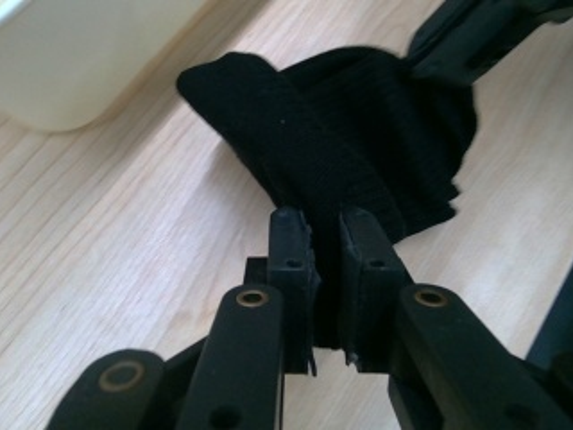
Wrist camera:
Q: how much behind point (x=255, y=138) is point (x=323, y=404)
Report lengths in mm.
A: 55 mm
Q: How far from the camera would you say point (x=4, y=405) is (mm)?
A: 148 mm
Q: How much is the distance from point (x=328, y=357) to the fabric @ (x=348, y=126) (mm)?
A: 98 mm
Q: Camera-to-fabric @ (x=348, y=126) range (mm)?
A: 164 mm
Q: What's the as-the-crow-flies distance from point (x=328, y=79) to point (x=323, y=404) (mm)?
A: 134 mm
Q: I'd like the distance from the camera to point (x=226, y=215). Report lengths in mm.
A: 172 mm
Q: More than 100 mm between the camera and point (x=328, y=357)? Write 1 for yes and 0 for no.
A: 1
